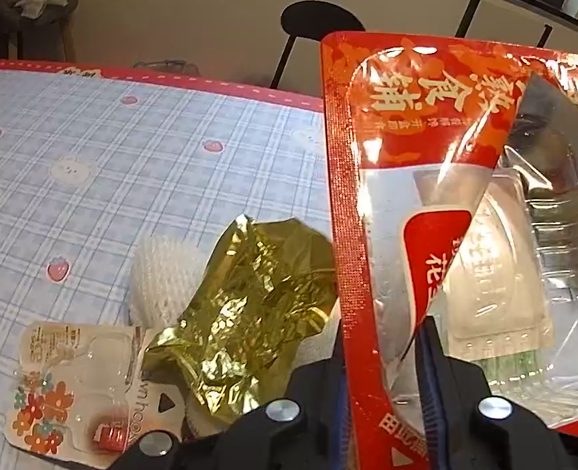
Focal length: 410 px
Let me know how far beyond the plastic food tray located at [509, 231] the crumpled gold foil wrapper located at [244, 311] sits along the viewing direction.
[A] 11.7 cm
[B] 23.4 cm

A

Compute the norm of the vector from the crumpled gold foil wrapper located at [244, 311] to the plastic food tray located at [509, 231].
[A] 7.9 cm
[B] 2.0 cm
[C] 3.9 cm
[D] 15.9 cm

D

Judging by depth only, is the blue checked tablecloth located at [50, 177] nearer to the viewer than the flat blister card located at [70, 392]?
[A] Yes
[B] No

B

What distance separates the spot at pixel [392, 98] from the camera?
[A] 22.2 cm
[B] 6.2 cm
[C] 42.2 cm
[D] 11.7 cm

D

